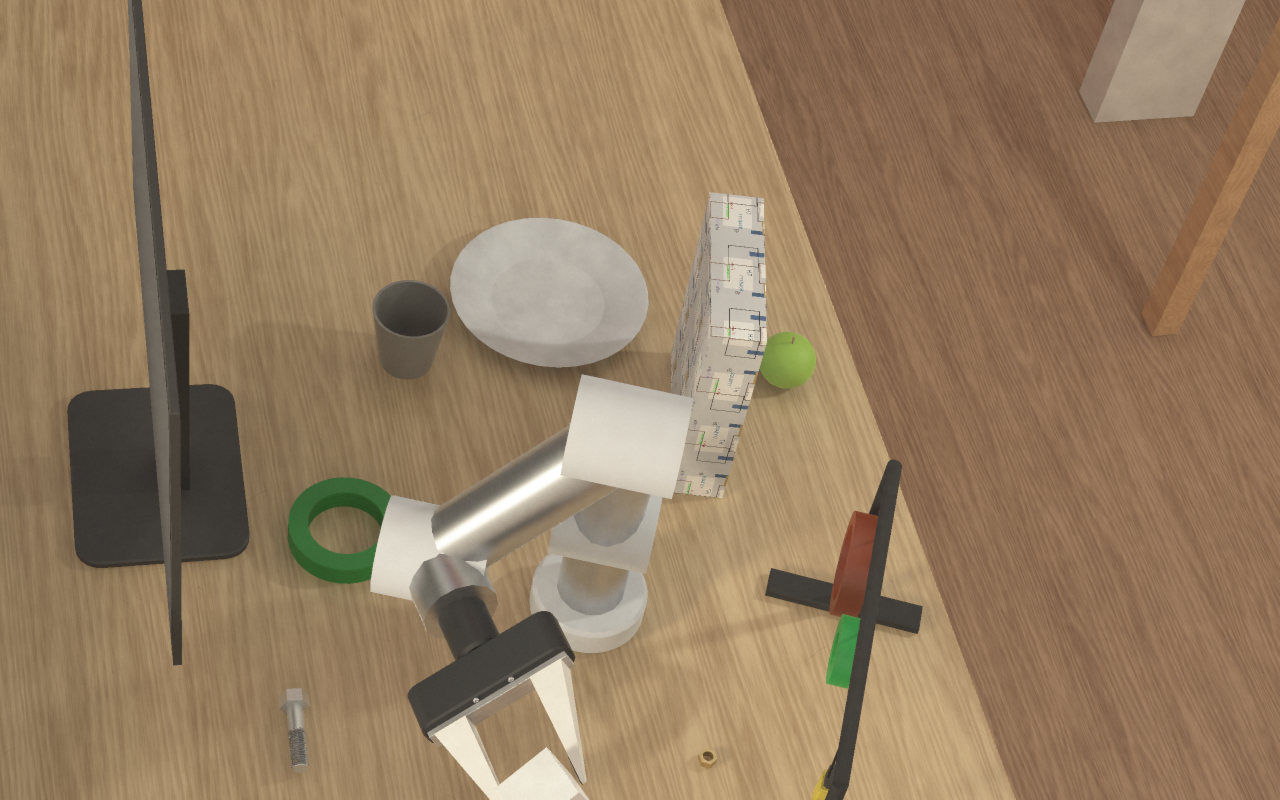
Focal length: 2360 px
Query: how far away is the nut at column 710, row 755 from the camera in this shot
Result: Approx. 7.5 feet
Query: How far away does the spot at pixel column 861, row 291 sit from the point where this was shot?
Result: Approx. 11.9 feet
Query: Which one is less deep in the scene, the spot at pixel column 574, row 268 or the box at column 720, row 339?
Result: The box at column 720, row 339
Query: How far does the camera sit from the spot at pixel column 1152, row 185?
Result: Approx. 12.7 feet
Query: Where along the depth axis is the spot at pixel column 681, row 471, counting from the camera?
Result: Approx. 8.0 feet
